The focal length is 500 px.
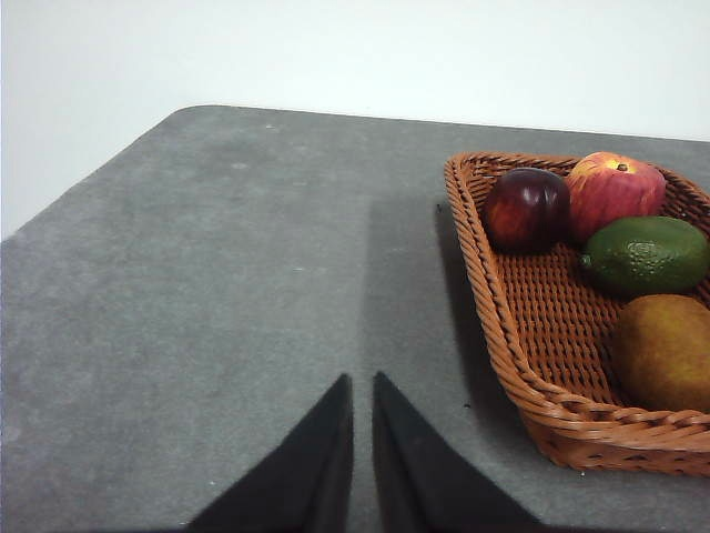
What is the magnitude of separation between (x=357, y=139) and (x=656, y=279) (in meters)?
0.40

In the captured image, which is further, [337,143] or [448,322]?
[337,143]

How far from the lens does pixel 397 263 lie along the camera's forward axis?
1.277ft

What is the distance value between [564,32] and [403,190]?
1.112 ft

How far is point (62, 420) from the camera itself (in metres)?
0.25

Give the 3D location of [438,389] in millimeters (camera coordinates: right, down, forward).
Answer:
(42, 68, 281)

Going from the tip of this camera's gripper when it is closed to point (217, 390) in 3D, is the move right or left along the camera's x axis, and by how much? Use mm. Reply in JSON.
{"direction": "left", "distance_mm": 79}

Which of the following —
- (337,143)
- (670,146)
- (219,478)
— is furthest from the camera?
(670,146)

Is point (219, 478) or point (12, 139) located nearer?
point (219, 478)

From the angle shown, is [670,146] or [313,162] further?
[670,146]

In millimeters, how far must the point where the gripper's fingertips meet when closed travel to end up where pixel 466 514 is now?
56

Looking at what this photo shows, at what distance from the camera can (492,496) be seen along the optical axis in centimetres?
7.3

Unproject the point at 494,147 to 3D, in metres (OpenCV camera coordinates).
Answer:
(0.165, -0.151, 0.636)

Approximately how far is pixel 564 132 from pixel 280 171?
1.367 feet

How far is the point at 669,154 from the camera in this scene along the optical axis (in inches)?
25.85

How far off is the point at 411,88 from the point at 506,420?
53.5cm

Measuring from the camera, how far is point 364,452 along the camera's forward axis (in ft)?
0.80

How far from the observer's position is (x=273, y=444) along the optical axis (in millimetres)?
244

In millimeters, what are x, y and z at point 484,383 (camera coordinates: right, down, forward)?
(69, 66, 286)

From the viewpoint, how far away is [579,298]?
0.35 meters

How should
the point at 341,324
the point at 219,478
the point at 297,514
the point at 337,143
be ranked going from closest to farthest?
the point at 297,514, the point at 219,478, the point at 341,324, the point at 337,143

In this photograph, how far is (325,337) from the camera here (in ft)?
1.03

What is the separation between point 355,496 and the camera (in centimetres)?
22.4

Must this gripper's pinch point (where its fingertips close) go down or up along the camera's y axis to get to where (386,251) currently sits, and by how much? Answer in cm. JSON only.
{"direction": "up", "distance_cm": 4.2}

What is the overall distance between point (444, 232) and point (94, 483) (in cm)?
31.1

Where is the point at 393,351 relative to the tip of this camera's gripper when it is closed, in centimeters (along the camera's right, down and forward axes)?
(1.7, 2.1, 18.2)

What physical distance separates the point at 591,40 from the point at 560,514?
62.0 cm
